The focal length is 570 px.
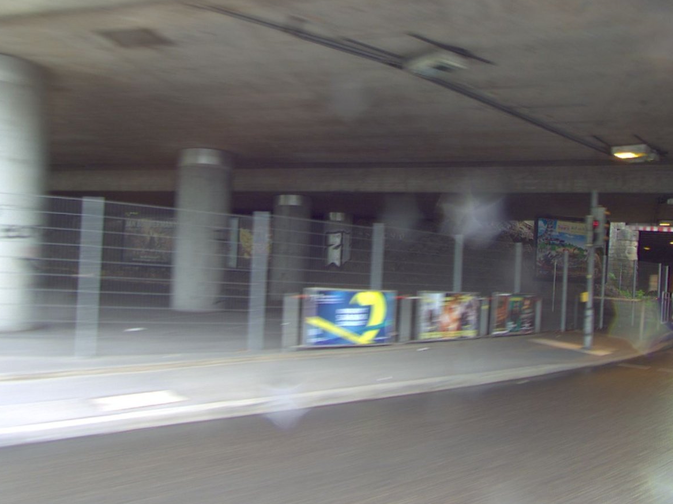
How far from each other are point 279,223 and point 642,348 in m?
14.1

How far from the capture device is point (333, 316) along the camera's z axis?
30.9 feet

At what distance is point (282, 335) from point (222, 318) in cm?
318

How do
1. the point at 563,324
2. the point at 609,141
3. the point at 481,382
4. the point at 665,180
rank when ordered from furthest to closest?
the point at 665,180 > the point at 563,324 > the point at 609,141 > the point at 481,382

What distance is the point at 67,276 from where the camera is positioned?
2872 centimetres

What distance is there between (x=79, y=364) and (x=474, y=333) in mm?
8098

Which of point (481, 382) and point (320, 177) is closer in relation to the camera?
point (481, 382)

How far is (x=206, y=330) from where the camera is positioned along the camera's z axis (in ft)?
34.4

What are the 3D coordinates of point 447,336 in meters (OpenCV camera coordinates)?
(2.14, 1.60, 11.28)

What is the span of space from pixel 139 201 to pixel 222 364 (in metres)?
26.6

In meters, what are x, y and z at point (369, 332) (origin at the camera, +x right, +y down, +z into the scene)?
(0.55, 1.35, 9.97)

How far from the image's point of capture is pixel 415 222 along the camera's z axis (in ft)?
112

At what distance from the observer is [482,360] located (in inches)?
359

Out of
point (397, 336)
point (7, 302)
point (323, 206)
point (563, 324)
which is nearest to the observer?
point (7, 302)

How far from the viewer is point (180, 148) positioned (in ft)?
52.2

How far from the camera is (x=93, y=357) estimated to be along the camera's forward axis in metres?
7.26

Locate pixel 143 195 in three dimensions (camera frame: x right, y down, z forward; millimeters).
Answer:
(-9847, -2759, 28354)

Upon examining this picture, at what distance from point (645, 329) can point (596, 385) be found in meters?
9.52

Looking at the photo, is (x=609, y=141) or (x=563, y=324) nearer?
(x=609, y=141)

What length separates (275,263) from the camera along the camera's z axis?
23338mm

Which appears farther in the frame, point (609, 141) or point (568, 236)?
point (568, 236)

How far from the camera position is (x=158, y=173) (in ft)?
78.2

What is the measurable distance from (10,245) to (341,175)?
14.3 meters
